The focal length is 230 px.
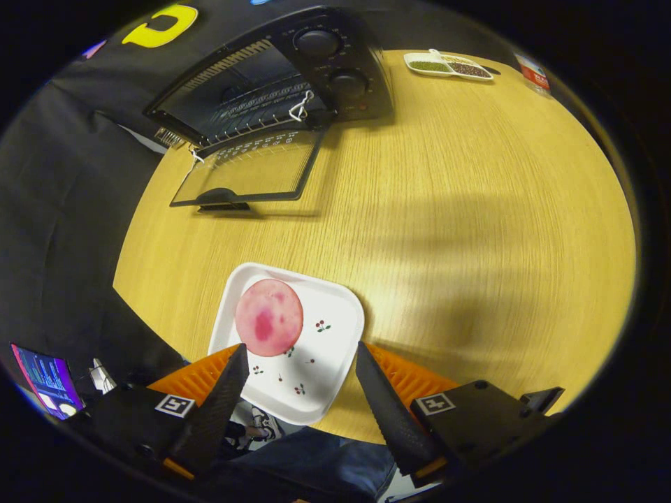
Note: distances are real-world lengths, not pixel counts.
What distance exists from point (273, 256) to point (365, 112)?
215 mm

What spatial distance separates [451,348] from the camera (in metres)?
0.150

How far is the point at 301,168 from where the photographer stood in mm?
197

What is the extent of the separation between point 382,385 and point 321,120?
268 mm

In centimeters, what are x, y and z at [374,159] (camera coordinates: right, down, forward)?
(4.4, -11.2, 22.4)

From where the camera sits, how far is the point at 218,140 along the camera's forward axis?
0.904 feet

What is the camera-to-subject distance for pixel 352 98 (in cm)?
19.0

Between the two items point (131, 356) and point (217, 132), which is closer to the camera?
point (217, 132)

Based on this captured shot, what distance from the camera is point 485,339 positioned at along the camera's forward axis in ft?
0.463

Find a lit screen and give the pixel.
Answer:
(48, 381)

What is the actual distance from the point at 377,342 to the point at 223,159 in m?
0.320

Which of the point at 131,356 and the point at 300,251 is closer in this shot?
the point at 300,251

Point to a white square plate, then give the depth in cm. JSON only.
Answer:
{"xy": [328, 349], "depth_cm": 18.3}

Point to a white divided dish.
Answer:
[446, 66]

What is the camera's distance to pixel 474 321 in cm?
15.0

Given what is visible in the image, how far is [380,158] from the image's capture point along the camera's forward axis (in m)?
0.222

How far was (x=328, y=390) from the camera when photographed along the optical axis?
0.169 m

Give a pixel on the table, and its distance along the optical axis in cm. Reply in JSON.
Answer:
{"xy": [481, 209], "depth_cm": 17.0}

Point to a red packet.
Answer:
(534, 73)

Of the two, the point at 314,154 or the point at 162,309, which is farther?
the point at 162,309

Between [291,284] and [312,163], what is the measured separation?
5.27 inches

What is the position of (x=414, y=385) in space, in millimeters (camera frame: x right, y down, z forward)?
(40, 72, 87)

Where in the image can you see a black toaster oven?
[300, 70]
